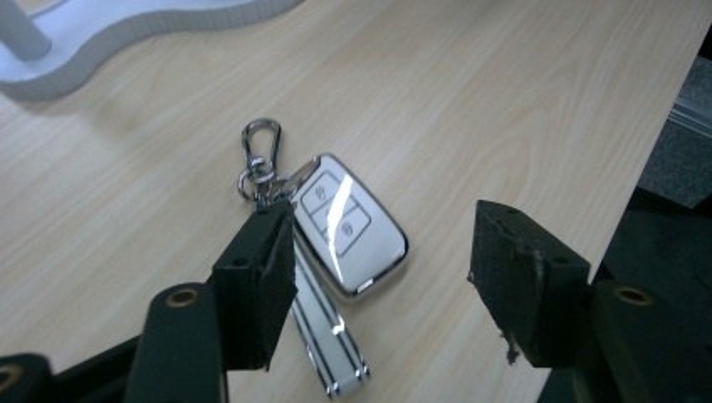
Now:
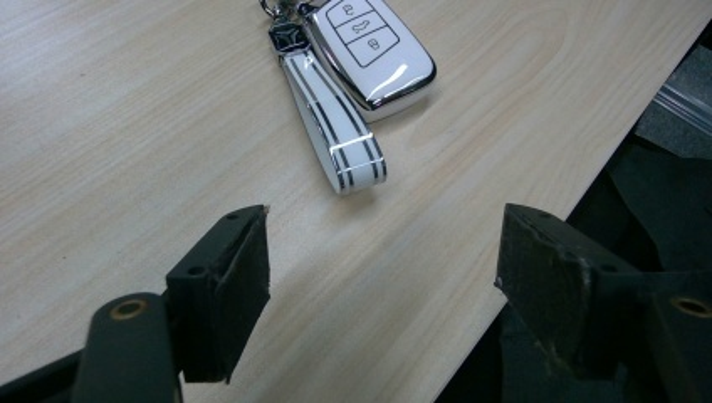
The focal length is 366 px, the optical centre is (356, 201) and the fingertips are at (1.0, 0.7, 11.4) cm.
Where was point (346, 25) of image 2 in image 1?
[320, 211]
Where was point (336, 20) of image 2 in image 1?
[311, 207]
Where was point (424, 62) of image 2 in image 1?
[395, 240]
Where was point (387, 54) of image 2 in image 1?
[360, 239]
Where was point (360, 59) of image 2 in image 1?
[336, 248]
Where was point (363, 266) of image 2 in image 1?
out of view
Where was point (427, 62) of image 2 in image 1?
[399, 239]
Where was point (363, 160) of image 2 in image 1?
[347, 372]
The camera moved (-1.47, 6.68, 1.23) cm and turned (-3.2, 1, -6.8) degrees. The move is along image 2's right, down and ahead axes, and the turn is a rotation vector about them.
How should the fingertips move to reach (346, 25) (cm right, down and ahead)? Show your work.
In image 1: (320, 211)
Lens distortion: small
Corrected for the turn = (320, 211) rotated by (3.2, -1, 6.8) degrees = (314, 186)
Parallax in y = 186 - 25 = 161 px
Pixels from centre = 186 - 201 = -15 px
Depth = (focal length * move down - pixels from centre * move ahead) / parallax = (366 * 6.68 - (-15) * 1.23) / 161 = (2444.88 - (-18.45)) / 161 = 2463.33 / 161 = 15.3 cm
Right of the camera = (x - centre x) * depth / focal length = (346 - 356) * 15.3 / 366 = -0.4 cm
Down from the camera = (y - centre y) * depth / focal length = (25 - 201) * 15.3 / 366 = -7.4 cm
From the fingertips = (right, down, depth) - fingertips = (-0.4, -7.4, 15.3) - (1.0, 0.7, 11.4) = (-1.4, -8.1, 3.9) cm
Would closing now pinch that exact spot? no
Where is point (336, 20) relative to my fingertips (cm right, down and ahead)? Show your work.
In image 1: (311, 207)
Lens distortion: small
Corrected for the turn = (311, 207) rotated by (3.2, -1, 6.8) degrees = (305, 181)
Parallax in y = 181 - 20 = 161 px
Pixels from centre = 181 - 201 = -20 px
Depth = (focal length * move down - pixels from centre * move ahead) / parallax = (366 * 6.68 - (-20) * 1.23) / 161 = (2444.88 - (-24.6)) / 161 = 2469.48 / 161 = 15.3 cm
Right of the camera = (x - centre x) * depth / focal length = (336 - 356) * 15.3 / 366 = -0.8 cm
Down from the camera = (y - centre y) * depth / focal length = (20 - 201) * 15.3 / 366 = -7.6 cm
From the fingertips = (right, down, depth) - fingertips = (-0.8, -7.6, 15.3) - (1.0, 0.7, 11.4) = (-1.8, -8.3, 3.9) cm
Would closing now pinch that exact spot? no
